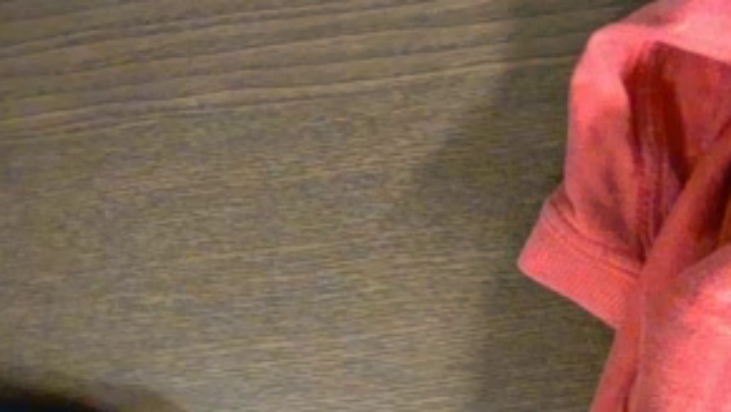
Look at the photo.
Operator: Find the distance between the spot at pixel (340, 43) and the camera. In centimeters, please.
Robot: 25.6
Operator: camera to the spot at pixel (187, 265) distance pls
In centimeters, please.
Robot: 26.6
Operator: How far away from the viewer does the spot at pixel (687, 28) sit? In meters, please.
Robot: 0.196
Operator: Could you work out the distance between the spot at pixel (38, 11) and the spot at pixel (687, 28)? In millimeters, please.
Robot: 200
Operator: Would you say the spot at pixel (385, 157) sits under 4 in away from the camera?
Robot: no
